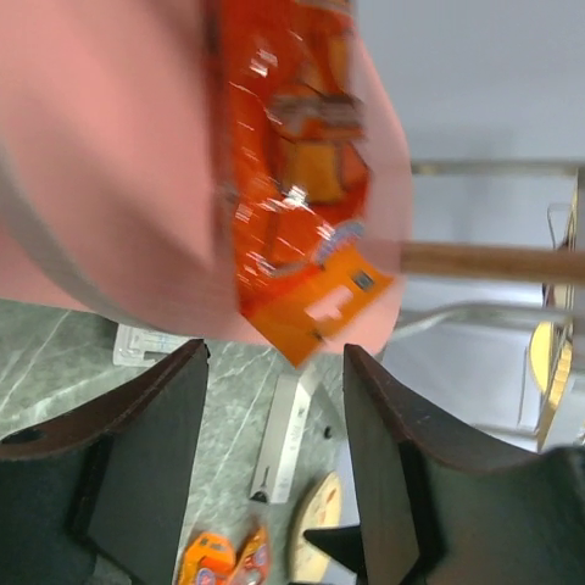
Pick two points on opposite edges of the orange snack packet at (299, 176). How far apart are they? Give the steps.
Actual size ≈ 4.7 cm
Edges: (227, 187), (367, 167)
Size in the image = √((367 - 227)² + (187 - 167)²) = 141 px
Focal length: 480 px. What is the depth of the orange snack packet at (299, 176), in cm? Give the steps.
Distance from the camera = focal length · actual size / size in the image = 480 · 4.7 / 141 = 16.0 cm
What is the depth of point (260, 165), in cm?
14.8
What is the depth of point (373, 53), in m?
0.56
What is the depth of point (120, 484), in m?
0.08
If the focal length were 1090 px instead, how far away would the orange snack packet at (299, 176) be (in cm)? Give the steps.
Distance from the camera = focal length · actual size / size in the image = 1090 · 4.7 / 141 = 36.3 cm
